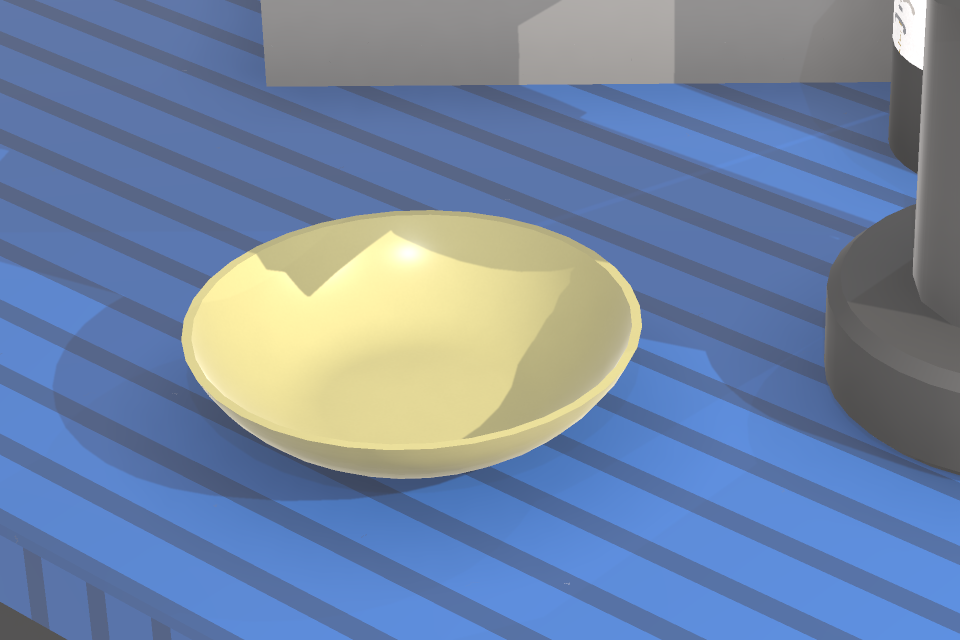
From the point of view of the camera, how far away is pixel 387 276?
1000mm

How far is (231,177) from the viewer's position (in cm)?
109.5

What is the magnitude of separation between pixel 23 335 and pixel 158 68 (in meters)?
0.191

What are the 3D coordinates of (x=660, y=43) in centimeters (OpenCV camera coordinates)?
(6.5, -10.0, 113.9)

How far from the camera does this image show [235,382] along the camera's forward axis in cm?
95.1

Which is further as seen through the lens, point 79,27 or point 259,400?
point 79,27

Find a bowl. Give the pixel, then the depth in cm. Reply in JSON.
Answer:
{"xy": [412, 340], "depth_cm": 99.1}

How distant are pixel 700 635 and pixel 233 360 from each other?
0.183 metres

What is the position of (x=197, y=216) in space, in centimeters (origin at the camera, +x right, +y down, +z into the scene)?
(-9.6, -3.5, 107.1)

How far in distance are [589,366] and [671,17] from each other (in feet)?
0.721

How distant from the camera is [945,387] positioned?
0.909 m

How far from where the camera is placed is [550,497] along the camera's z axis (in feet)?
3.023

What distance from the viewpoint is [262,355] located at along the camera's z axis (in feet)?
3.185

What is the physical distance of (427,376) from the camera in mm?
972

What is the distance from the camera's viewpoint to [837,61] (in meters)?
1.140

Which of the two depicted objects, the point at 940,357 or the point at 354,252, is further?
the point at 354,252

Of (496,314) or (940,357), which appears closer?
(940,357)

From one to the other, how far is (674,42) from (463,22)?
7.7 cm
